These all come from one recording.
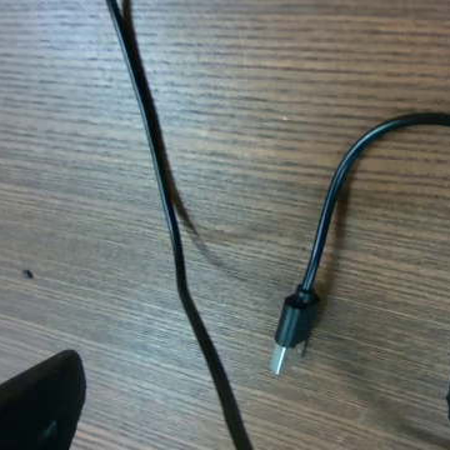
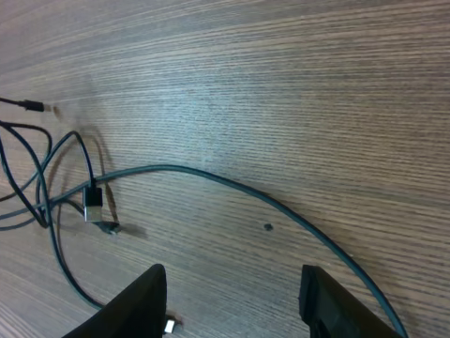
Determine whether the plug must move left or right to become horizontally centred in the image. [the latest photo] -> right
